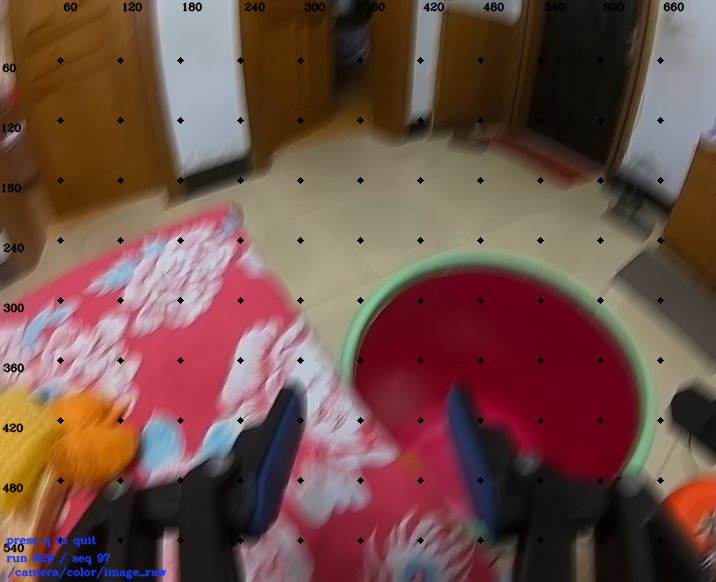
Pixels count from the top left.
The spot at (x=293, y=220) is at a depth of 54.2 inches.
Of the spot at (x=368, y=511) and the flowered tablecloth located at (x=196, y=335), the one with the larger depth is the flowered tablecloth located at (x=196, y=335).
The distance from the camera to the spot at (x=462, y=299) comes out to 13.1 inches.
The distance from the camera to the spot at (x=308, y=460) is 6.7 inches.
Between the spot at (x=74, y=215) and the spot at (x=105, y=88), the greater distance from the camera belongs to the spot at (x=74, y=215).
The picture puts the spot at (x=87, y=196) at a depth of 59.9 inches.
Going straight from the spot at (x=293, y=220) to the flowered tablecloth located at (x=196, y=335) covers 46.9 inches.
